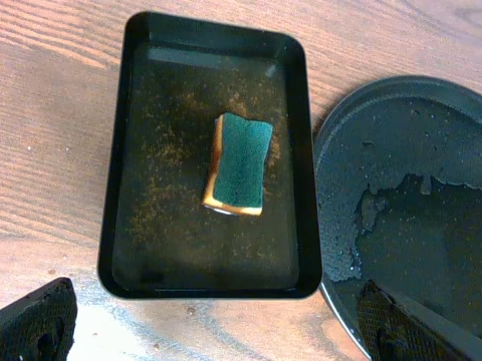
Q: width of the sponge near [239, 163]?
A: 5.1 cm.
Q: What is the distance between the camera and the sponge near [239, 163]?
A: 30.1 cm.
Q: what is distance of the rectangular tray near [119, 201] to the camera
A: 29.5 cm.
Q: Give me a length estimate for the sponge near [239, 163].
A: 9.2 cm.
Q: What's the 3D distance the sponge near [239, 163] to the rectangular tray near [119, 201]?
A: 11.4 cm.
